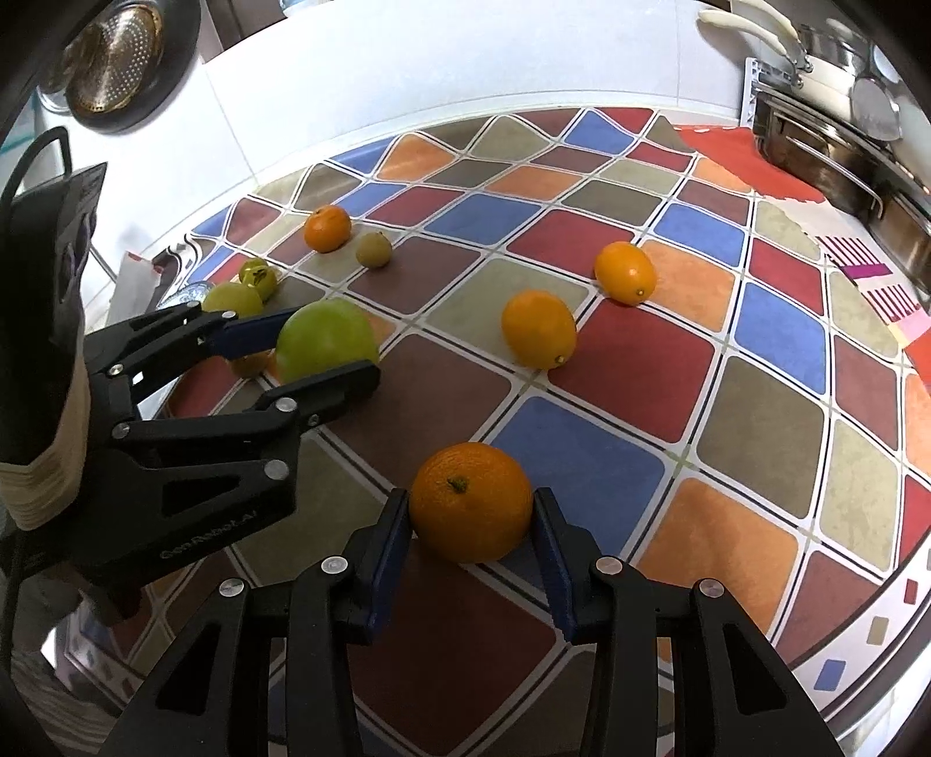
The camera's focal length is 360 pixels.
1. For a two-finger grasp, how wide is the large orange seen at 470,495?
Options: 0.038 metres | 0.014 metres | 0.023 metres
0.038 metres
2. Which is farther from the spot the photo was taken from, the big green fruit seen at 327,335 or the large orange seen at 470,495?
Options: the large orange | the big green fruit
the big green fruit
